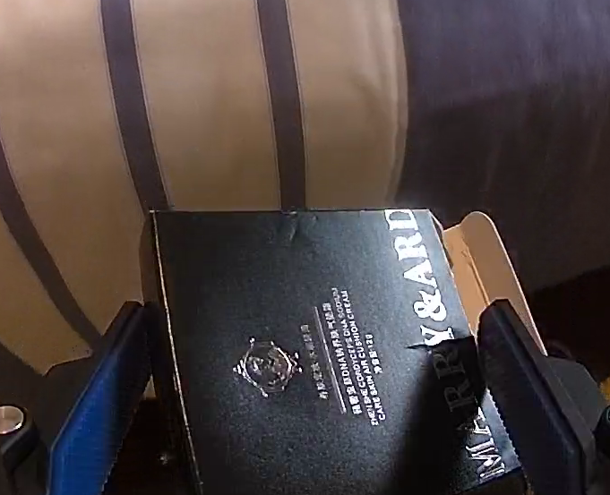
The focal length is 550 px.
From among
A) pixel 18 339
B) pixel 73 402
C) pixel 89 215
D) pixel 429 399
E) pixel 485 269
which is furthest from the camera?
pixel 18 339

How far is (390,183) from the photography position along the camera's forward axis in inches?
8.62

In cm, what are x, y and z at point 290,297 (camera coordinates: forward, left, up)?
(10.8, 0.3, -1.0)

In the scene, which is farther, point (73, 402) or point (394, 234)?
point (394, 234)

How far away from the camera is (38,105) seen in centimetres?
16.3

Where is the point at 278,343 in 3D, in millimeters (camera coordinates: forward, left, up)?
(102, 5, -18)

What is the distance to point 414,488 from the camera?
0.316 feet

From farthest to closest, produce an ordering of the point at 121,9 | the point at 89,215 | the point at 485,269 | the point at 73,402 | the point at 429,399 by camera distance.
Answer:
the point at 89,215 → the point at 121,9 → the point at 485,269 → the point at 429,399 → the point at 73,402

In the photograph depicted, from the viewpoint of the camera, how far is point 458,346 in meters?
0.113

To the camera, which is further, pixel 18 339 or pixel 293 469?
pixel 18 339

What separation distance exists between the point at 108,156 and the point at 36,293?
0.079m

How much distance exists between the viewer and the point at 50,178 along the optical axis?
0.177m

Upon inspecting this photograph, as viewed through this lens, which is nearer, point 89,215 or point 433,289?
point 433,289

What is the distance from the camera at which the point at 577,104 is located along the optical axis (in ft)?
0.716

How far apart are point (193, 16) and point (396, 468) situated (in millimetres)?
146

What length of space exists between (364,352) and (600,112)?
191 mm

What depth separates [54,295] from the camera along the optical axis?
0.725ft

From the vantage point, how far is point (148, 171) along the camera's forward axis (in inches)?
7.32

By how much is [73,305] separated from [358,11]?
172 millimetres

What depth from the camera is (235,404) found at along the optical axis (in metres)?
0.095

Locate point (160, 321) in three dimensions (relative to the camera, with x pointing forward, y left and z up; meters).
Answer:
(0.099, 0.026, -0.014)

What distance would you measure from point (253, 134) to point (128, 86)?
4.7cm

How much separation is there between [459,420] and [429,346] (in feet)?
0.055
